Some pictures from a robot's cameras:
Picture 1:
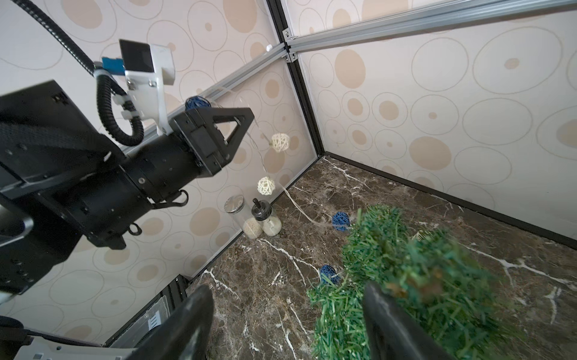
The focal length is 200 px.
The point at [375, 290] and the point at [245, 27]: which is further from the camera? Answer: the point at [245, 27]
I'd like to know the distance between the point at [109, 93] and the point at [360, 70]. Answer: roughly 564 millimetres
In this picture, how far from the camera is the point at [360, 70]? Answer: roughly 560 millimetres
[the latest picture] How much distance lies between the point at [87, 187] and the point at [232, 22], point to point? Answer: roughly 586 millimetres
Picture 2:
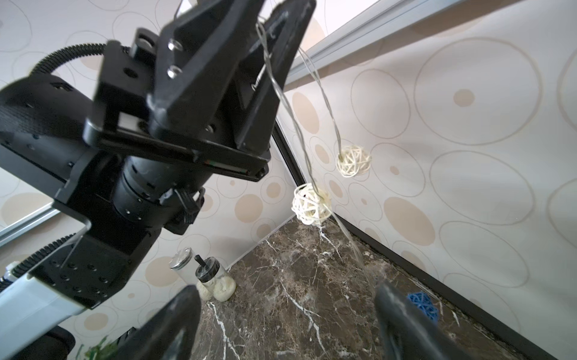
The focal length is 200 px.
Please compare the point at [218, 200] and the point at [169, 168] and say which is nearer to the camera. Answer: the point at [169, 168]
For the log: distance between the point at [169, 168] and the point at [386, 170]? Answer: roughly 349 millimetres
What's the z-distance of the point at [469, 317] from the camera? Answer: roughly 325 millimetres
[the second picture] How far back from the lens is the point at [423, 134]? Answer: roughly 267 millimetres
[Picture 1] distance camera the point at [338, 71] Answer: roughly 616 millimetres
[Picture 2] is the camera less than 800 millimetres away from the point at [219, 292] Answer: yep
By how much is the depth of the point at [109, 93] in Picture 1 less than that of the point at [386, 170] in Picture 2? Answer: 180 millimetres
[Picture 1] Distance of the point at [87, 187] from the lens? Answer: roughly 174 millimetres
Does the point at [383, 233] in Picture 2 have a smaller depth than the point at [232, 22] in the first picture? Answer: yep
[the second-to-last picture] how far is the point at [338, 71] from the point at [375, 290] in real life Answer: roughly 646 millimetres
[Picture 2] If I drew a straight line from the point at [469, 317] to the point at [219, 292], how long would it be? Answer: roughly 546 millimetres
